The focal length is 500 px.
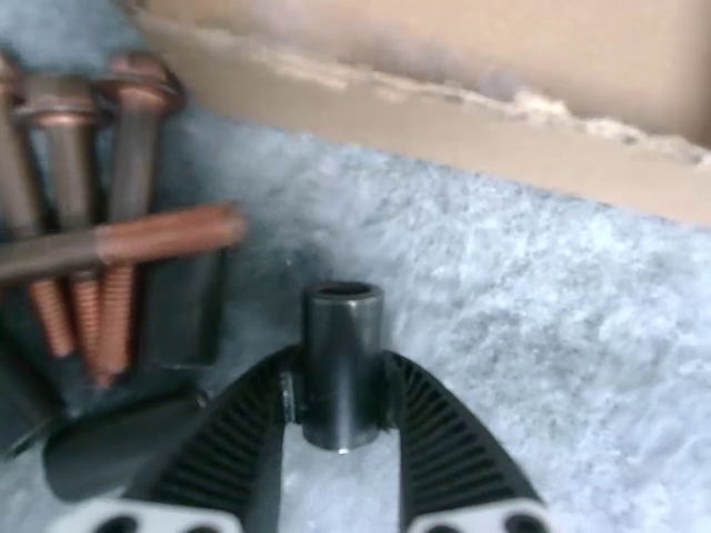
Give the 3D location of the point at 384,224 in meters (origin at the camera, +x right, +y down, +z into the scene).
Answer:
(0.004, -0.011, 0.135)

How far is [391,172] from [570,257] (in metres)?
0.054

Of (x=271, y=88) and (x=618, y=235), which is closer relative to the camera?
(x=271, y=88)

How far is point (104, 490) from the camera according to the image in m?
0.119

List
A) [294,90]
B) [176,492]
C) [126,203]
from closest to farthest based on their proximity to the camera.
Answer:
[176,492], [294,90], [126,203]

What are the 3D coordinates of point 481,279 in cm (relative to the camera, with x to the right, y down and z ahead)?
(3.1, 0.3, 13.6)

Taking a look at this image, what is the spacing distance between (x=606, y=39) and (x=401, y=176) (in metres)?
0.069

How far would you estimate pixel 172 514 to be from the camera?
7.1 cm

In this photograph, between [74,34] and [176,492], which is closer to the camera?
[176,492]

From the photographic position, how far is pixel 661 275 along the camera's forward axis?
0.139 metres

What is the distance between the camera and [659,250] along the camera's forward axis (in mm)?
139

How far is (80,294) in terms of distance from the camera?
121 millimetres

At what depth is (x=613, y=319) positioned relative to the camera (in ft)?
0.450

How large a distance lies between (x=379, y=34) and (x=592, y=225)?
0.078 metres

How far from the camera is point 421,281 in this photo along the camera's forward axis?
134 millimetres

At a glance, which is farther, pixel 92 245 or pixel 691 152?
pixel 92 245

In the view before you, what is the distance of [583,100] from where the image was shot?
13.8 centimetres

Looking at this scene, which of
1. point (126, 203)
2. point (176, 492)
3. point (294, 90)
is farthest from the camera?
point (126, 203)

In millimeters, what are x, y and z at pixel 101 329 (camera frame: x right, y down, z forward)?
(-64, 15, 120)

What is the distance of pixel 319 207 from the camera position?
0.439ft

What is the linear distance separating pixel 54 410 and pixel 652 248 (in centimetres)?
16.0
